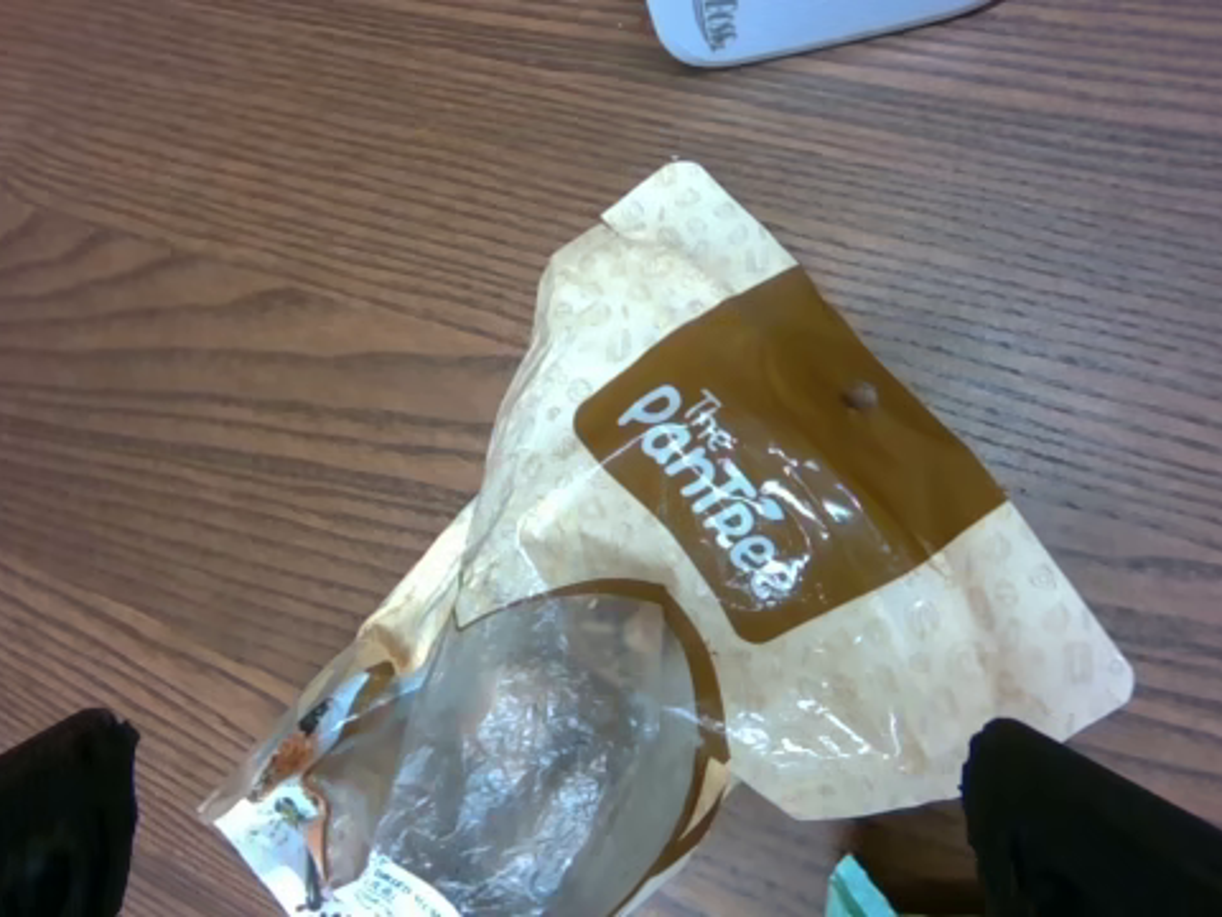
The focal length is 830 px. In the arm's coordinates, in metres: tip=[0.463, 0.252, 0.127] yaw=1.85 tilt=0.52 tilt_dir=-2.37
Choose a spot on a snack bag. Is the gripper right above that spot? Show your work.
Snack bag: at (739, 594)
Where the gripper would land: (677, 629)
Gap right in the picture ≈ 0.014 m
Gap up in the picture ≈ 0.008 m
Picture right, in the arm's axes = (cos(yaw), sin(yaw)) = (cos(1.85), sin(1.85)) = (-0.276, 0.961)
Picture up, in the arm's axes = (-sin(yaw), cos(yaw)) = (-0.961, -0.276)
Move = gap right × picture right + gap up × picture up = 0.014 × (-0.276, 0.961) + 0.008 × (-0.961, -0.276) = (-0.012, 0.011) m
Goal = tip + move = (0.463, 0.252) + (-0.012, 0.011) = (0.451, 0.263) m
Length of the move = √((-0.012)² + 0.011²) = 0.016 m
Lined up (within 0.02 m)? 0.016 < 0.02, so yes
